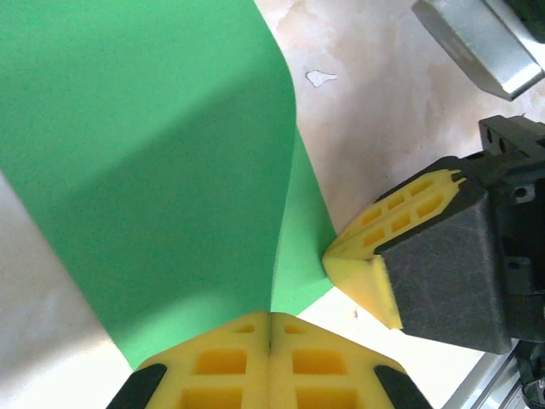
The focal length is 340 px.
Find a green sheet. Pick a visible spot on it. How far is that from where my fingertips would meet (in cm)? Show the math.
Where the fingertips would meet: at (269, 329), depth ≈ 9.4 cm
Green sheet: at (148, 111), depth ≈ 11.0 cm
Forward = object depth - fingertip depth = 11.0 - 9.4 = 1.6 cm
Right of the fingertips ≈ -4.0 cm
Down from the fingertips ≈ -6.6 cm
Distance = √(forward² + right² + down²) = √(1.6² + (-4.0)² + (-6.6)²) = 7.9 cm
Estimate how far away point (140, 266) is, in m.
0.113
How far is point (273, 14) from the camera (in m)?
0.130
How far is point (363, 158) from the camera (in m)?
0.160
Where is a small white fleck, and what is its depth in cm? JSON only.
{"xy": [317, 77], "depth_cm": 14.3}
